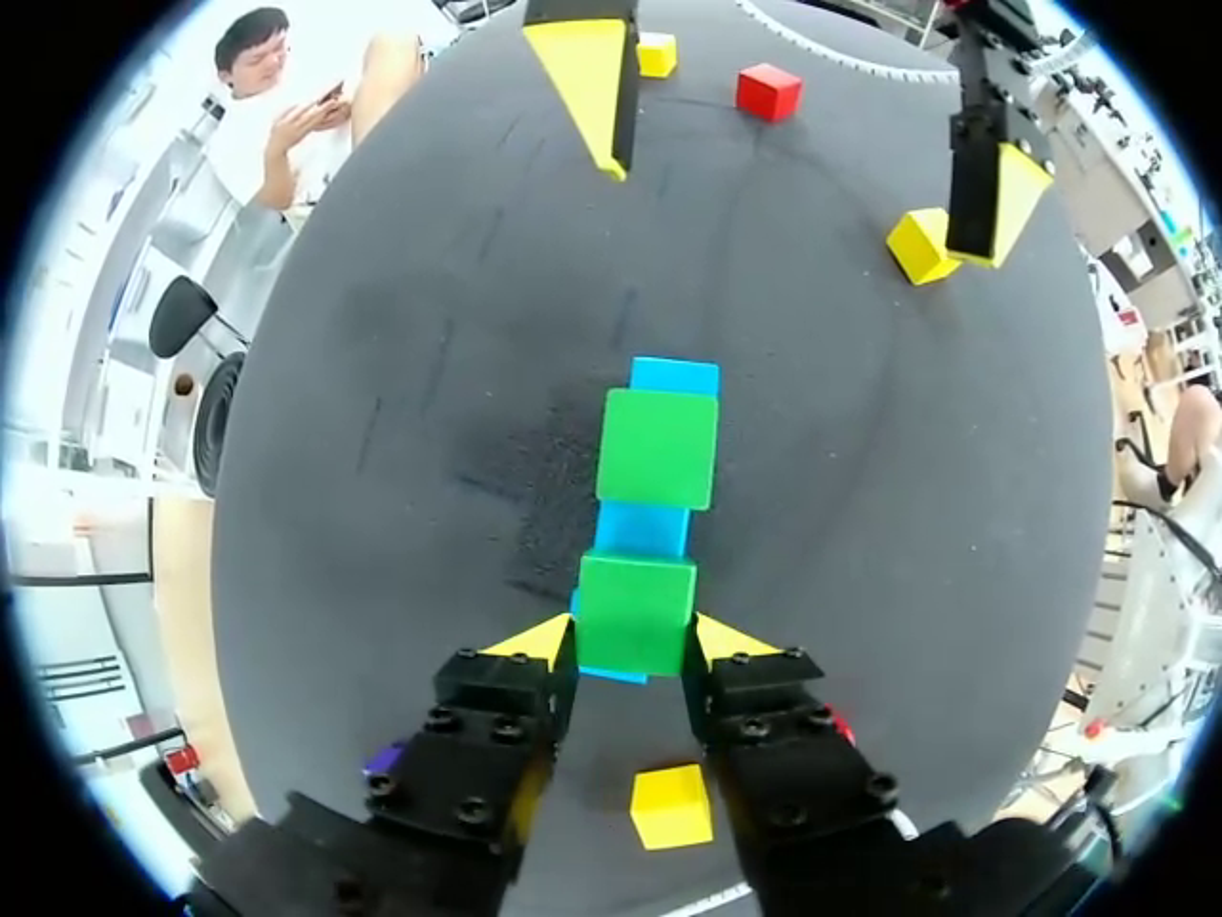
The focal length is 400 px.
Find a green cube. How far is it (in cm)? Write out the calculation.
Location: (659, 434)
Opposite edges: (602, 443), (714, 454)
Size in the image = √((714 - 602)² + (454 - 443)²) = 113 px
Actual size ≈ 3.0 cm
Depth = focal length × actual size / size in the image = 400 × 3.0 / 113 = 10.6 cm
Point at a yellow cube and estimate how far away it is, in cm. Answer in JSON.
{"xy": [919, 237], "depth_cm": 13.6}
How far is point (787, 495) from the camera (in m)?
0.159
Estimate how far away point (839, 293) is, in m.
0.164
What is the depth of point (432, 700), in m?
0.166
